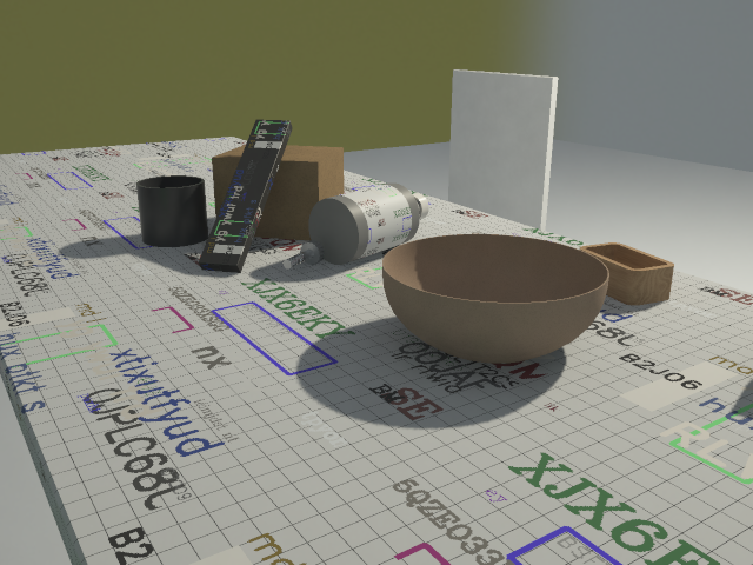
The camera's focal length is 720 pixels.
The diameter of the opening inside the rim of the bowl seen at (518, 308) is 164 mm.
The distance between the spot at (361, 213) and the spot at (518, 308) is 280 mm.
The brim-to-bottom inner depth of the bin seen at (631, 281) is 26 mm.
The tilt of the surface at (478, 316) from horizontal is 85°.
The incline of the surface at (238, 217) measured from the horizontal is 35°.
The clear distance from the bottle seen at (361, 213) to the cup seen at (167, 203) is 138 mm.
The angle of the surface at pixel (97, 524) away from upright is 90°.
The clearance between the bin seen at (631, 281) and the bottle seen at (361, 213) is 176 mm.
